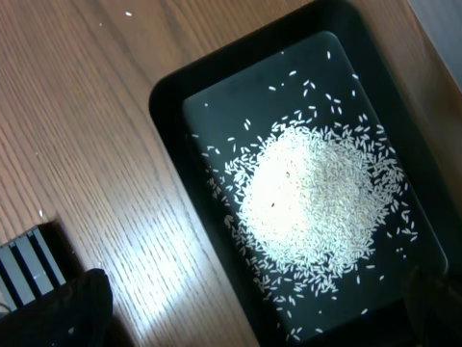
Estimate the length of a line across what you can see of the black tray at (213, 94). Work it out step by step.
True size ≈ 19.8 cm
Opposite edges: (211, 243), (423, 141)
Apparent size = √((423 − 211)² + (243 − 141)²) = 235 px
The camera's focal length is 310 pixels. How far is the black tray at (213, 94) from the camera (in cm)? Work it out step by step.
Distance = focal length × true size / apparent size = 310 × 19.8 / 235 = 26.1 cm
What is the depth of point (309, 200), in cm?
28.2
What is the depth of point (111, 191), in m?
0.30
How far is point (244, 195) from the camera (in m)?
0.28
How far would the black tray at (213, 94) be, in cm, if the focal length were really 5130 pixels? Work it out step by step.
Distance = focal length × true size / apparent size = 5130 × 19.8 / 235 = 432.2 cm
